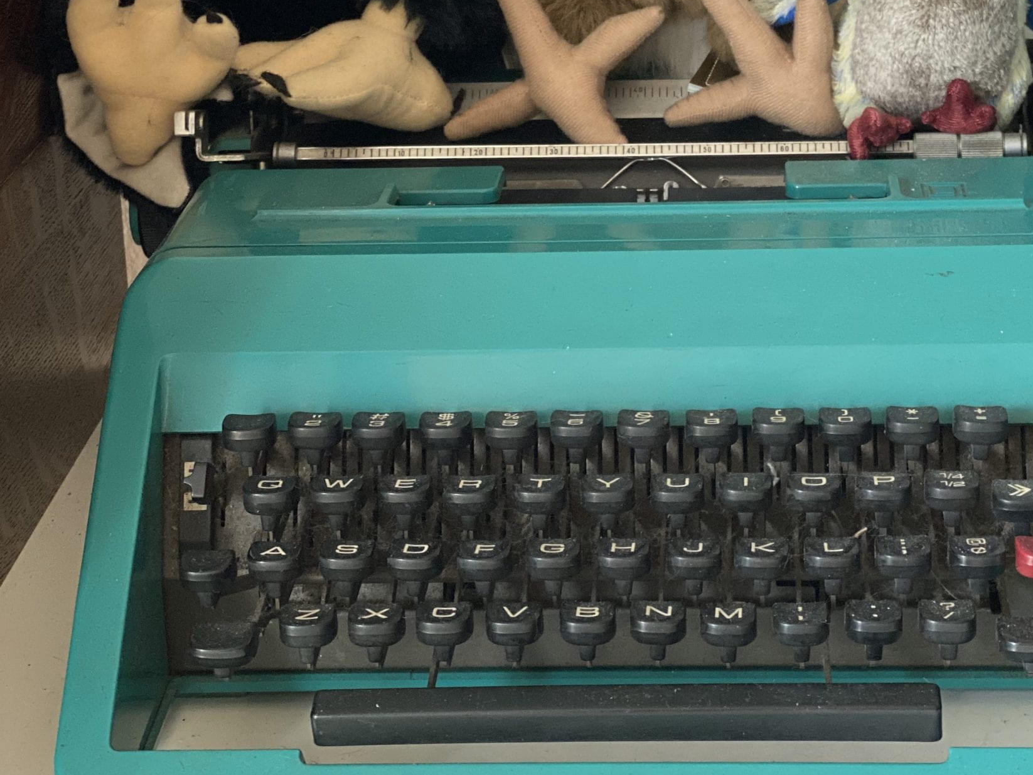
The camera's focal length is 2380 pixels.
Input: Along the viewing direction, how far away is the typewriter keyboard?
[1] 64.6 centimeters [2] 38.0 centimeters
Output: [1] 64.6 centimeters
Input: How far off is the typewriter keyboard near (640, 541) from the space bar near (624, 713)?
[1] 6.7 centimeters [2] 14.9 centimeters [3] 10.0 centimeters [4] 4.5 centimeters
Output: [4] 4.5 centimeters
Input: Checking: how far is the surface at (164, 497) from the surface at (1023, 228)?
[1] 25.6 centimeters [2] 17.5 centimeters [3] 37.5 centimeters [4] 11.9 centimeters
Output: [1] 25.6 centimeters
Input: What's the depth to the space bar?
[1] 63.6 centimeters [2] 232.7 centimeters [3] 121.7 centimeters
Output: [1] 63.6 centimeters
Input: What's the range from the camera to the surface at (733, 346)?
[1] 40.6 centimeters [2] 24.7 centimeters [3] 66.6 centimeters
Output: [3] 66.6 centimeters
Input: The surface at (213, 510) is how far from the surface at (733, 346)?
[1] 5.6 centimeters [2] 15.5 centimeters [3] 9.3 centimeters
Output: [2] 15.5 centimeters
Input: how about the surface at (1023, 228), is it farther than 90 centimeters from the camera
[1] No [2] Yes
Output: [1] No
